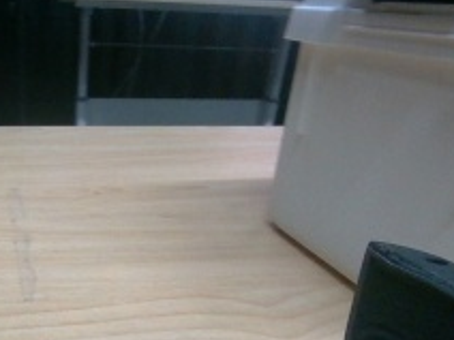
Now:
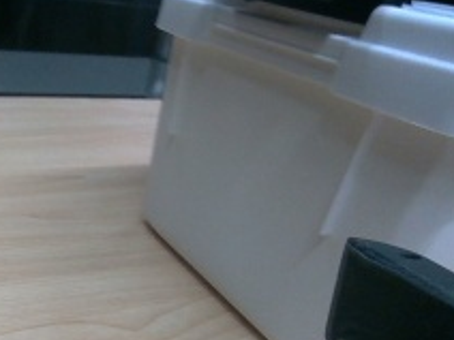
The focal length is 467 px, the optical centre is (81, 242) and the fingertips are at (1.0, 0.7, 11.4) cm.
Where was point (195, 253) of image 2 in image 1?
[324, 244]
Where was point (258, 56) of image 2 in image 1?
[388, 48]
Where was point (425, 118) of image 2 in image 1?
out of view
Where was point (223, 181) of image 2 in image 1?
[353, 170]
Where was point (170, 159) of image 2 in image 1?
[297, 157]
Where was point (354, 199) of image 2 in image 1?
out of view
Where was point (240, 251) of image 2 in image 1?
[373, 234]
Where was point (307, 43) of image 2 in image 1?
[440, 27]
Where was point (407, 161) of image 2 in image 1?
out of view
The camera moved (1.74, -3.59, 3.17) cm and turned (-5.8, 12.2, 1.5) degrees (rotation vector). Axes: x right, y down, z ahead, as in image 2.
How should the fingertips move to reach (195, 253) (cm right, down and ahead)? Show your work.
In image 1: (324, 244)
Lens distortion: small
Corrected for the turn = (324, 244) rotated by (5.8, -12.2, -1.5) degrees = (209, 194)
Parallax in y = 194 - 253 = -59 px
Pixels from centre = 194 - 242 = -48 px
Depth = (focal length * move down - pixels from centre * move ahead) / parallax = (467 * (-3.59) - (-48) * 3.17) / (-59) = (-1676.53 - (-152.16)) / (-59) = -1524.37 / (-59) = 25.8 cm
Right of the camera = (x - centre x) * depth / focal length = (195 - 81) * 25.8 / 467 = 6.3 cm
Down from the camera = (y - centre y) * depth / focal length = (253 - 242) * 25.8 / 467 = 0.6 cm
Offset = (right, down, depth) - fingertips = (6.3, 0.6, 25.8) - (1.0, 0.7, 11.4) = (5.3, -0.1, 14.4) cm
Between the fingers? no
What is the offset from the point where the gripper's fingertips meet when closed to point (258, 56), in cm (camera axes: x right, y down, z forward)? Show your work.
In image 1: (388, 48)
Lens distortion: small
Corrected for the turn = (388, 48) rotated by (5.8, -12.2, -1.5) degrees = (266, 8)
Parallax in y = 8 - 56 = -48 px
Pixels from centre = 8 - 242 = -234 px
Depth = (focal length * move down - pixels from centre * move ahead) / parallax = (467 * (-3.59) - (-234) * 3.17) / (-48) = (-1676.53 - (-741.78)) / (-48) = -934.75 / (-48) = 19.5 cm
Right of the camera = (x - centre x) * depth / focal length = (258 - 81) * 19.5 / 467 = 7.4 cm
Down from the camera = (y - centre y) * depth / focal length = (56 - 242) * 19.5 / 467 = -7.8 cm
Offset = (right, down, depth) - fingertips = (7.4, -7.8, 19.5) - (1.0, 0.7, 11.4) = (6.4, -8.5, 8.1) cm
Between the fingers? no
